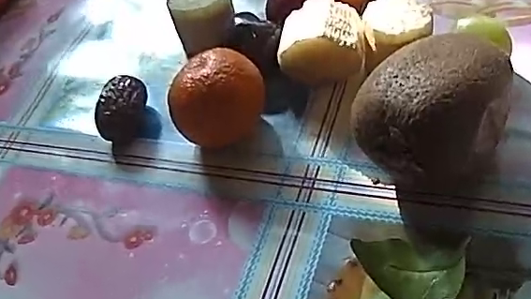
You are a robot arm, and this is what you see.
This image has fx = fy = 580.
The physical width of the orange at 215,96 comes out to 1.3in.
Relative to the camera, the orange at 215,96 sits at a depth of 7.7in.
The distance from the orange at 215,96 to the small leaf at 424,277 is 3.6in.
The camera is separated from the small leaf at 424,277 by 6.7in.
